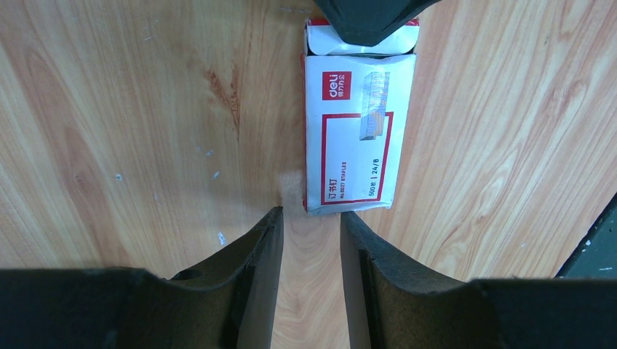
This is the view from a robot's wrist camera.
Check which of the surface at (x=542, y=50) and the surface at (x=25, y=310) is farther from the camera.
the surface at (x=542, y=50)
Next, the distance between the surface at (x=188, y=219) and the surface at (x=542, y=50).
Around 16.7 cm.
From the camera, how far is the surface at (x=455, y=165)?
About 14.8 cm from the camera.
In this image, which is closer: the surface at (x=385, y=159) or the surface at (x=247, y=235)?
The surface at (x=247, y=235) is nearer the lens.
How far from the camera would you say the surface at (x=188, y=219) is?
14.8 cm, roughly.
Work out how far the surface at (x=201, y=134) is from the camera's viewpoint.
Somewhere near 12.6 cm.
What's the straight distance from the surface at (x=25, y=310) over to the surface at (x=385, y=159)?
~11.5 cm
